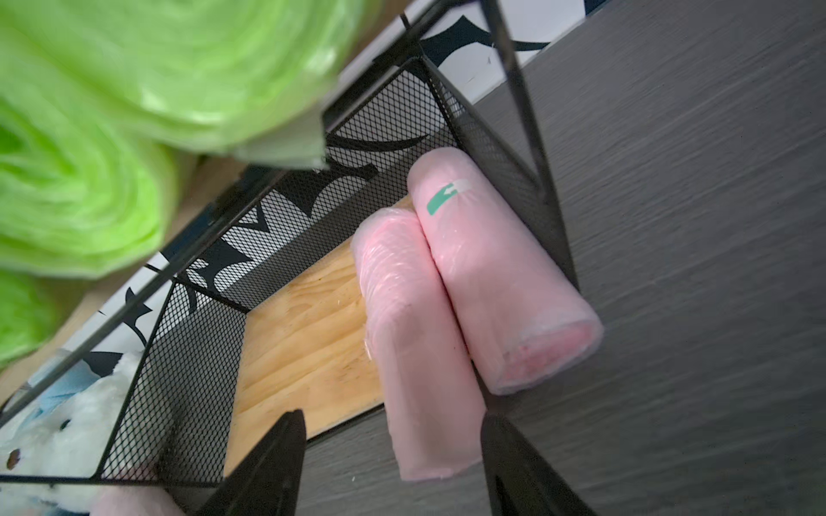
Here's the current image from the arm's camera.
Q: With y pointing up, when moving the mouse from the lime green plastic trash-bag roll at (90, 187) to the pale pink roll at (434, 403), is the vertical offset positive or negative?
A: negative
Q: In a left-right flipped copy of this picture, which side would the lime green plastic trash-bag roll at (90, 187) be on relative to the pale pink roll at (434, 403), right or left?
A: right
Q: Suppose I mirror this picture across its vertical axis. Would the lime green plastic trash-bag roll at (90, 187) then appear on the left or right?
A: right
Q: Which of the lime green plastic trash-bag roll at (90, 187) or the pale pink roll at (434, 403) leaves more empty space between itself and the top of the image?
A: the pale pink roll
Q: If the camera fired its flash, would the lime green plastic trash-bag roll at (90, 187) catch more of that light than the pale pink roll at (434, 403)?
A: yes
